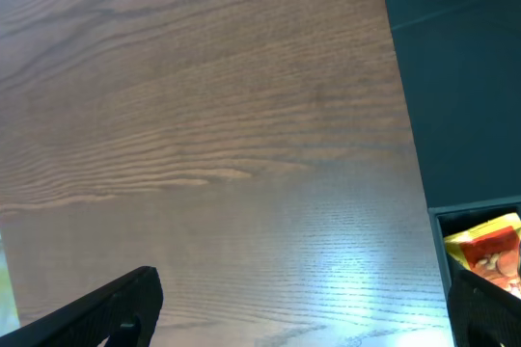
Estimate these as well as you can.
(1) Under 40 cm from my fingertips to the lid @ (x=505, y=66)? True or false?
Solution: True
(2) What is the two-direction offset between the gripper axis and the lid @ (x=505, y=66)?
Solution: 15.9 cm right and 4.0 cm up
